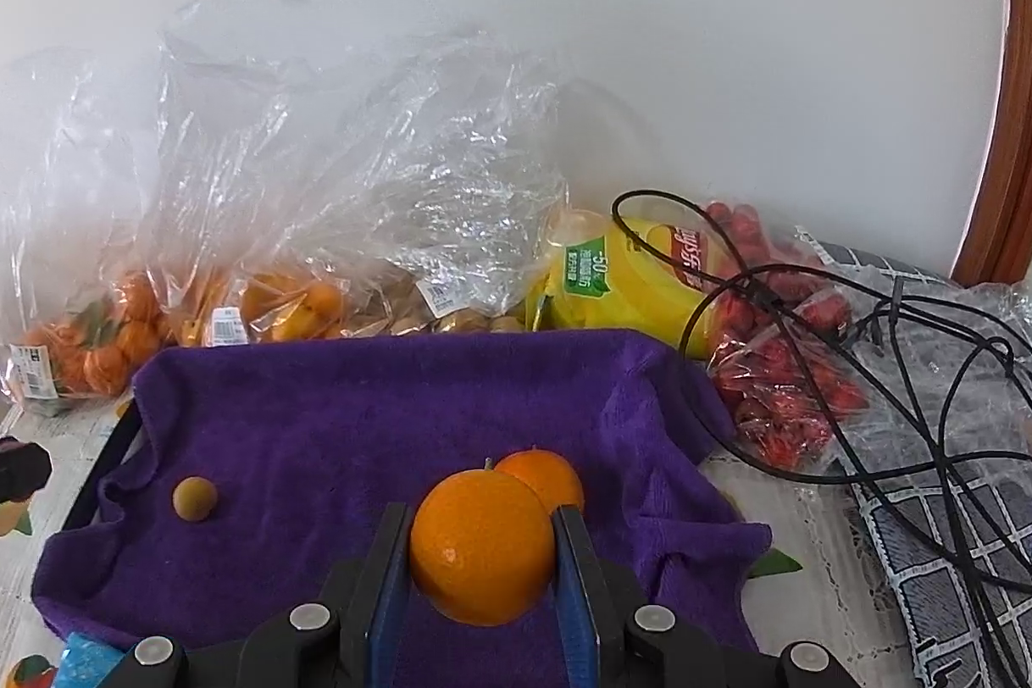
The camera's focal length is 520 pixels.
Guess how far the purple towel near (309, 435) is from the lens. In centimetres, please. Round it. 30
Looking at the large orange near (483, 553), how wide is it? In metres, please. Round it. 0.03
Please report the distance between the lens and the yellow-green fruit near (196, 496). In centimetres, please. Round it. 25
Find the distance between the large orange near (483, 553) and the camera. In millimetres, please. 93
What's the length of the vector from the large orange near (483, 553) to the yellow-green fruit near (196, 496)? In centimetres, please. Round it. 23
